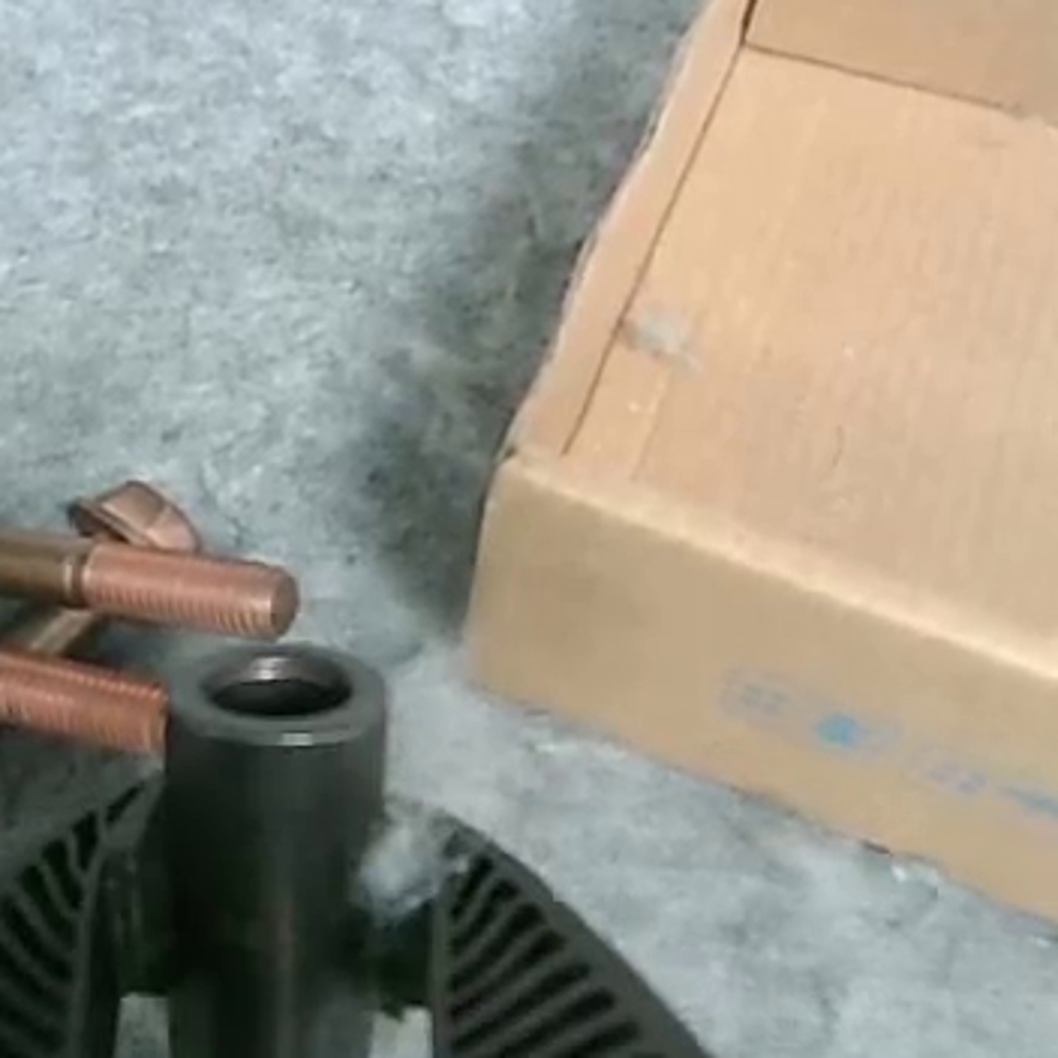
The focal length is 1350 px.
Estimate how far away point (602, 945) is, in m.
0.103
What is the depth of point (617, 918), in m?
0.171
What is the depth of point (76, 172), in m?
0.241
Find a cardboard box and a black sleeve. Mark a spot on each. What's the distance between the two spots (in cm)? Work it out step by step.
Cardboard box: at (945, 446), depth ≈ 20.9 cm
Black sleeve: at (269, 852), depth ≈ 11.1 cm
Offset in the image plane ≈ 10.7 cm
Depth offset = 20.9 - 11.1 = 9.8 cm
Distance = √(offset in the image plane² + depth offset²) = √(10.7² + 9.8²) = 14.5 cm
